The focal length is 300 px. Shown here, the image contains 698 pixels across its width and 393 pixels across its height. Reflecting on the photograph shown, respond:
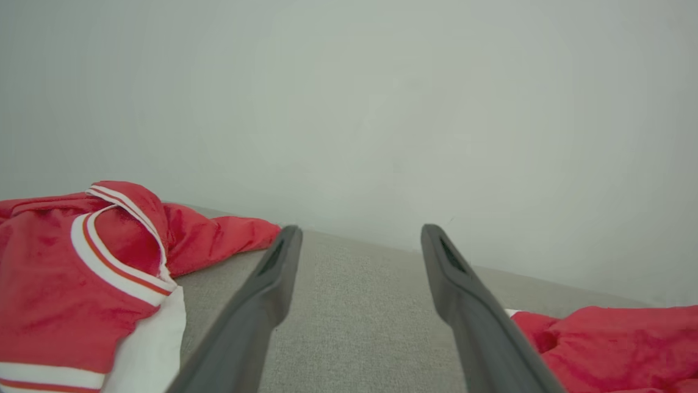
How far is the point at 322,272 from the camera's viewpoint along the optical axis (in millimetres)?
327

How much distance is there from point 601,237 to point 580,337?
0.56 meters

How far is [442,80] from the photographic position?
53.0cm

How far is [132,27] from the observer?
0.47 m

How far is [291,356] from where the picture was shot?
0.22 meters

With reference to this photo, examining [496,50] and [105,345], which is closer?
[105,345]

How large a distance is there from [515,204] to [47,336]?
27.95 inches

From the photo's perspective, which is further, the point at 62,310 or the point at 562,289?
the point at 562,289

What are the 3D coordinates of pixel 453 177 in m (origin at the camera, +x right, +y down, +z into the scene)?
(0.209, -0.038, 0.604)

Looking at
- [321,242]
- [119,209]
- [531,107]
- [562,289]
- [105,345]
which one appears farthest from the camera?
[531,107]

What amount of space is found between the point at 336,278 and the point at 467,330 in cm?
26.5

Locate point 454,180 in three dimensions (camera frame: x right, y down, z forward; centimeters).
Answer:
(21.4, -3.2, 60.6)

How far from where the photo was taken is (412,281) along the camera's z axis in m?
0.36

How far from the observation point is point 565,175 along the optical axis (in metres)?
0.62

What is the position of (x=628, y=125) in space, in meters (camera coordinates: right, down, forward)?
(0.569, -0.144, 0.580)

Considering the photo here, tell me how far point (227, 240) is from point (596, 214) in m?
0.77

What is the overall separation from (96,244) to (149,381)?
4.00 inches

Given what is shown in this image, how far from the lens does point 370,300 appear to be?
0.993ft

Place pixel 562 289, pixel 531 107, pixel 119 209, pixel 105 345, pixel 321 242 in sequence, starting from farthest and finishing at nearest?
pixel 531 107 > pixel 562 289 > pixel 321 242 > pixel 119 209 > pixel 105 345

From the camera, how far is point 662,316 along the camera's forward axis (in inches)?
10.87

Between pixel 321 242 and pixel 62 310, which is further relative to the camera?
pixel 321 242

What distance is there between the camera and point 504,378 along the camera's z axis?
5.6 centimetres

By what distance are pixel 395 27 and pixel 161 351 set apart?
525mm
